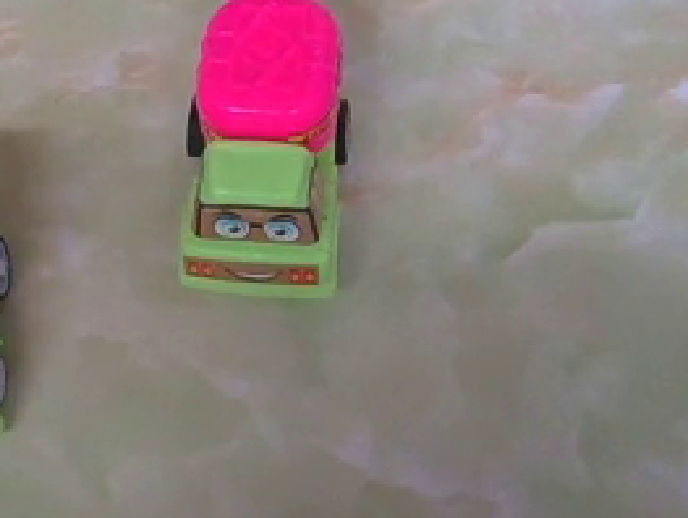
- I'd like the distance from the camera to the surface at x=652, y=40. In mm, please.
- 219 mm
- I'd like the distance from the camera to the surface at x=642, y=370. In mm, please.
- 197 mm
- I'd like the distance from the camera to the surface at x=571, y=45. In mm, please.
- 218 mm
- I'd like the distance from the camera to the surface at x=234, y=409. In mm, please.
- 192 mm
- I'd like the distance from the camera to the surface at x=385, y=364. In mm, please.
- 196 mm
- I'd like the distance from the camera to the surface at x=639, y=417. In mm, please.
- 194 mm
